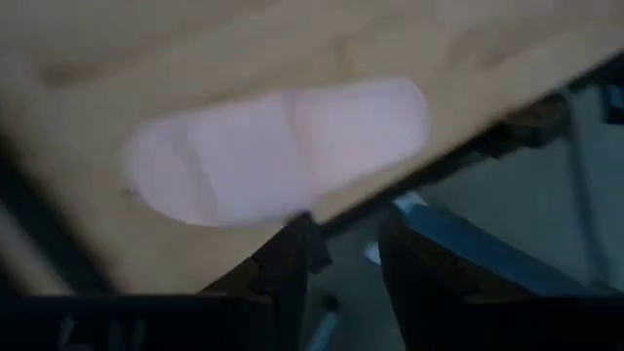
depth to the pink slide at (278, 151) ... 28.3 centimetres.
